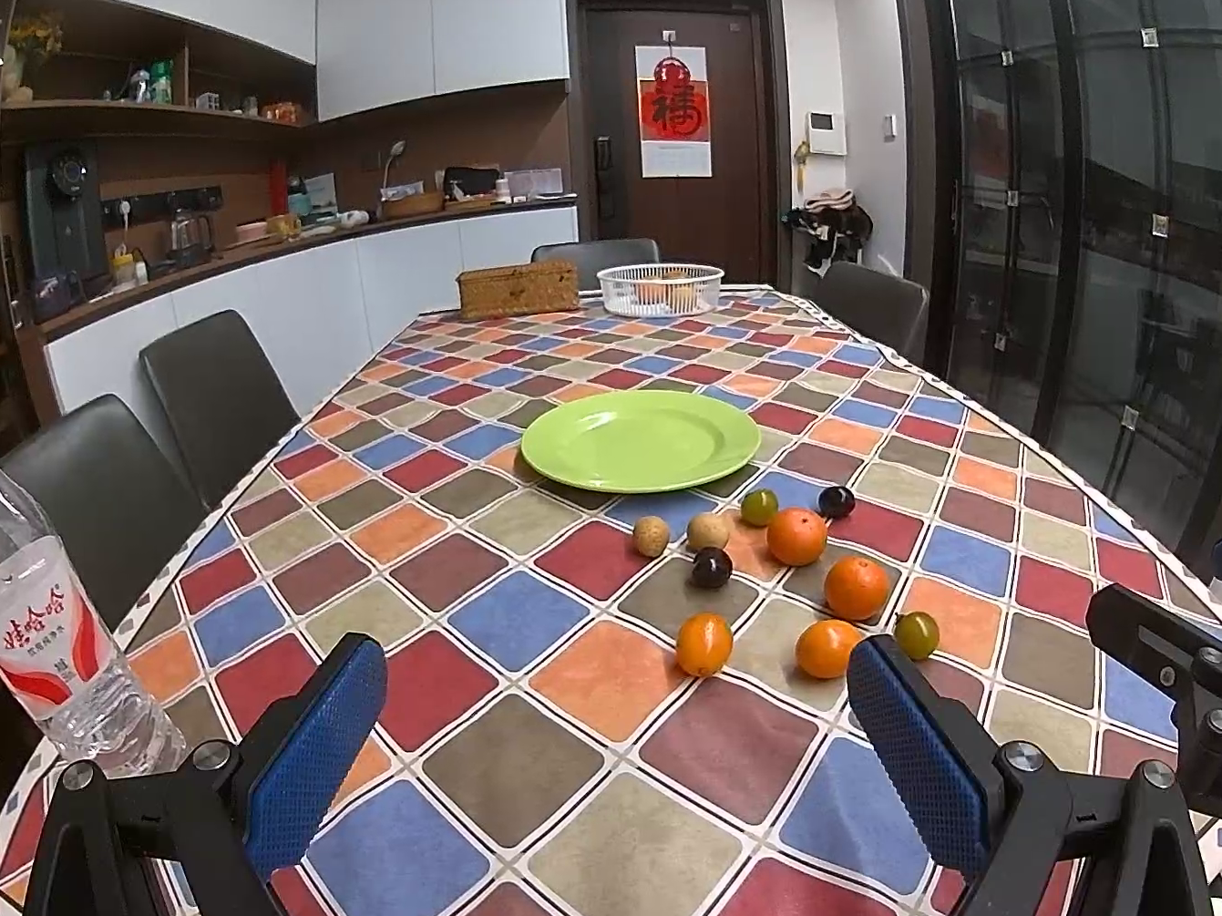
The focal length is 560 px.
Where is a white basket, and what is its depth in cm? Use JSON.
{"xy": [646, 289], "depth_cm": 100.7}
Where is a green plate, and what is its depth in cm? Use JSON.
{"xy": [621, 441], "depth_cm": 54.0}
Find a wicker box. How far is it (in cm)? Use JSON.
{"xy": [524, 289], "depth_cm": 112.2}
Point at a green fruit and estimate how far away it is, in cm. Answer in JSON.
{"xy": [757, 507], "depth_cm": 40.0}
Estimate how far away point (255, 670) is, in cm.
28.8
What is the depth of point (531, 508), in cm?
44.9
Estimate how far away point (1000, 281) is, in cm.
150.1
